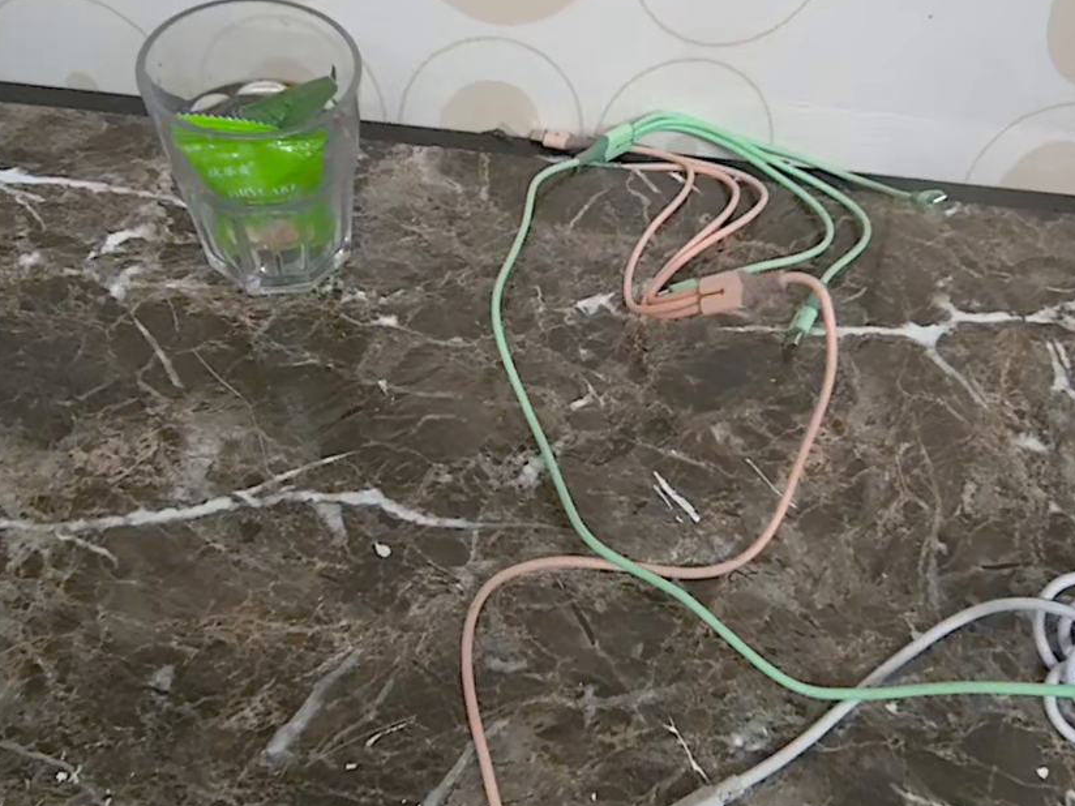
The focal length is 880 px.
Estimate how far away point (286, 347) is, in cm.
37.6
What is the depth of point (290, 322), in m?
0.39
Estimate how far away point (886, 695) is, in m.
0.32
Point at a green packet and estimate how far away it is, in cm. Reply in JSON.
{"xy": [258, 167], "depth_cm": 33.7}
